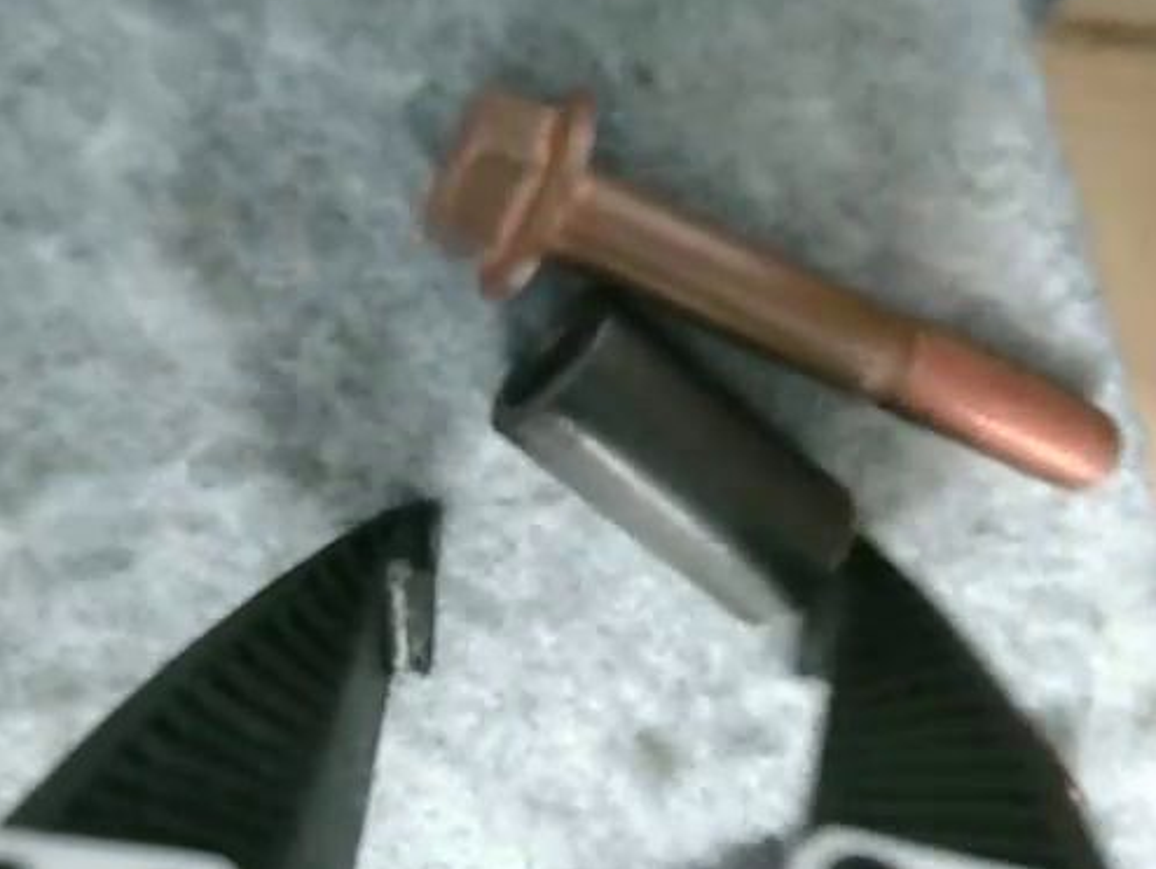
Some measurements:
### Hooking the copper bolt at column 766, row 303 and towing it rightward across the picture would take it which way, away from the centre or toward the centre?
Away from the centre

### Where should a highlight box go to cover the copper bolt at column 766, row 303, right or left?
Right

